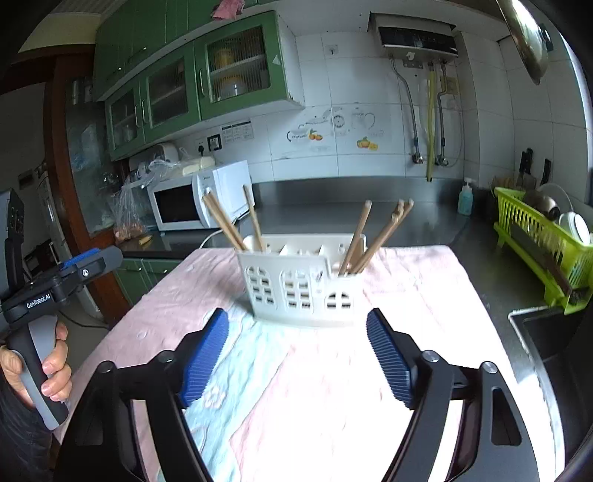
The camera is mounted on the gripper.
Q: Depth reading at the point at column 271, row 128?
[A] 1008 millimetres
[B] 1503 millimetres
A: [A]
Q: Given the point at column 364, row 176 and the point at column 377, row 413, return the one closer to the camera.
[A] the point at column 377, row 413
[B] the point at column 364, row 176
A: [A]
Q: Please give distance of the point at column 143, row 322 from the point at column 271, row 128.
[A] 996 millimetres
[B] 1730 millimetres
A: [A]
Q: How far does the camera sit from the point at column 161, row 344?
[A] 526 millimetres
[B] 357 millimetres
A: [B]
Q: Give me the depth of the point at column 143, row 322.
[A] 101 millimetres
[B] 415 millimetres
[C] 50 millimetres
[D] 204 millimetres
A: [B]
Q: what is distance of the point at column 279, row 334 to the camera
[A] 1050 millimetres
[B] 621 millimetres
[C] 367 millimetres
A: [C]
Q: Give the 3D distance separating the point at column 279, row 334 and the point at column 222, row 131.
[A] 1108 millimetres
[B] 543 millimetres
A: [A]
Q: What distance is the point at column 222, row 131 from the camera at?
[A] 1056 millimetres
[B] 514 millimetres
A: [A]
